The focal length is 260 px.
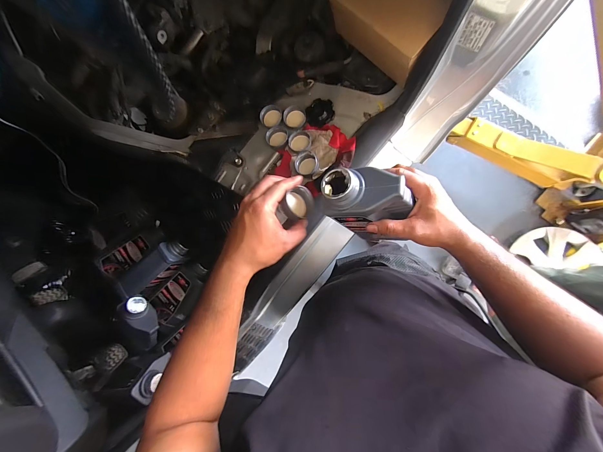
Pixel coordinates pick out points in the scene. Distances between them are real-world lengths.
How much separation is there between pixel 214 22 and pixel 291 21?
202mm

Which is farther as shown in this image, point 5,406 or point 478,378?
point 5,406

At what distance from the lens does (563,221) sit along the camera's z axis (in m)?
1.20

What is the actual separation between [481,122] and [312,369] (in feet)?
4.11

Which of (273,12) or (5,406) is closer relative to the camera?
(5,406)

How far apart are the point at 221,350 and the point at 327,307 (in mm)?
152

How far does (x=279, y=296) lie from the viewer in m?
0.66

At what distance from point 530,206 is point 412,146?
1.13 meters

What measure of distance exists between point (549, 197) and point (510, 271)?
4.321ft

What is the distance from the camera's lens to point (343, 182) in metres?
0.32

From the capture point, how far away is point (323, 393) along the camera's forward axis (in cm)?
23.8

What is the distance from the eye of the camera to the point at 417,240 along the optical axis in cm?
34.2

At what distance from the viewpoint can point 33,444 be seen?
0.30m

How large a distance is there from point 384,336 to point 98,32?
0.88 meters

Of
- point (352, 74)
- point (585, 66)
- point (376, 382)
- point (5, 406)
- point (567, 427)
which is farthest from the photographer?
point (585, 66)

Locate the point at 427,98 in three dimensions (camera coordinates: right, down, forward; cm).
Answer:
(24.4, -24.7, 49.8)

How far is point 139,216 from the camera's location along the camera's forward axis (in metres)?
0.75

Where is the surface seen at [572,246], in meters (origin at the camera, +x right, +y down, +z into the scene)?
(1.276, 0.095, 1.207)

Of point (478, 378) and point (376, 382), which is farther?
point (376, 382)

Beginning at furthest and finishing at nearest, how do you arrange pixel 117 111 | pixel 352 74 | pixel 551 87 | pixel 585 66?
pixel 551 87 > pixel 585 66 > pixel 117 111 > pixel 352 74

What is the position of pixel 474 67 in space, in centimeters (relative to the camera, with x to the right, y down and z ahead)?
(30.0, -27.4, 44.4)

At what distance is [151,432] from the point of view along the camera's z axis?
0.999 ft

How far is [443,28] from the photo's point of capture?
0.40m
